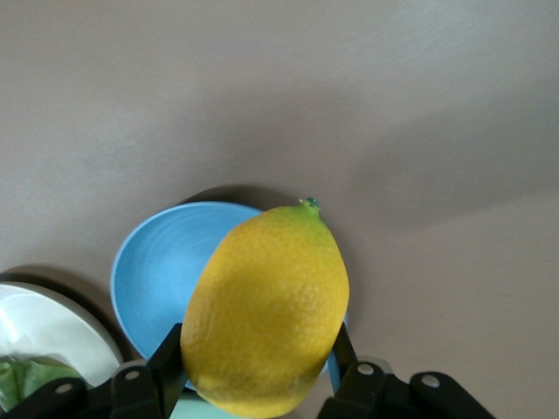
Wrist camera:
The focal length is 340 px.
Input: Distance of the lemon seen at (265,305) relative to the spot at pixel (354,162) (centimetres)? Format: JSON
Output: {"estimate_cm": 16.1}
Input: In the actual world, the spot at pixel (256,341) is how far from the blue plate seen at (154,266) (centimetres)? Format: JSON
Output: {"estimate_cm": 21.3}
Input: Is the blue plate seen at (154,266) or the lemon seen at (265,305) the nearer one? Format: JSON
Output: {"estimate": "lemon"}
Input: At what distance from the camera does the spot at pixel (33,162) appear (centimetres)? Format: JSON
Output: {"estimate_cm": 29.4}
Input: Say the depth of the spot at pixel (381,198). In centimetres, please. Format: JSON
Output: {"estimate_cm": 25.7}
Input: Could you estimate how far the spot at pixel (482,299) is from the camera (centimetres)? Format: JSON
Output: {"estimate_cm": 27.4}
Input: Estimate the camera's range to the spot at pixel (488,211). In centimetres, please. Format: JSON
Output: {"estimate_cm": 24.8}
